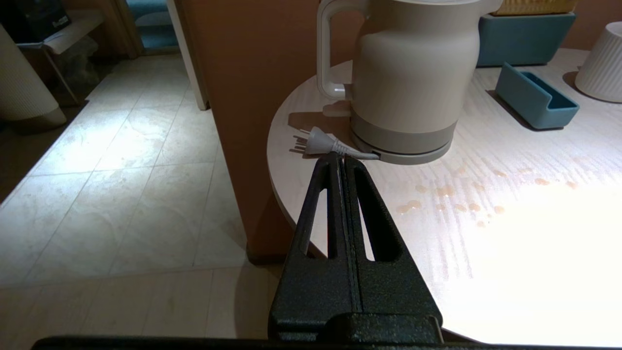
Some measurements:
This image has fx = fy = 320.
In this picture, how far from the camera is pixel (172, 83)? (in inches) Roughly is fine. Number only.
89
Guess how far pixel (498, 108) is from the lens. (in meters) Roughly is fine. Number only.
0.51
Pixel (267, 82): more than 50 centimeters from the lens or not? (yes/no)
yes
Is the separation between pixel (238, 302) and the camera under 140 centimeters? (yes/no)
yes
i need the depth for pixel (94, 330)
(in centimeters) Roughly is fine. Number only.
104
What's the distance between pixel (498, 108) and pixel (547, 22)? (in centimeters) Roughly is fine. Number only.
19
